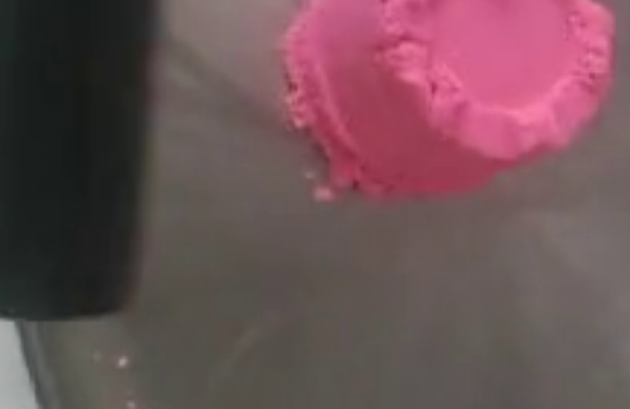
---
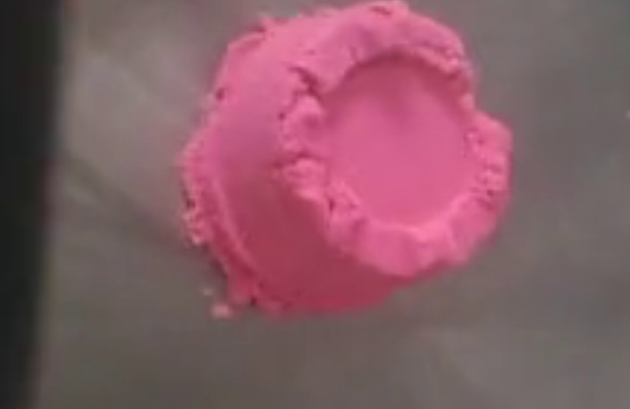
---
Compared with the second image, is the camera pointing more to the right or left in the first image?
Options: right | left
left
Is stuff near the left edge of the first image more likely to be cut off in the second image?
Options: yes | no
yes
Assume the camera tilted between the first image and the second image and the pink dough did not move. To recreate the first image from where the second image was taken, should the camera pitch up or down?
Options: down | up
down
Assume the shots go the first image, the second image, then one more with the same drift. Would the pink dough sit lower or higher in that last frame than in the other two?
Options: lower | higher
lower
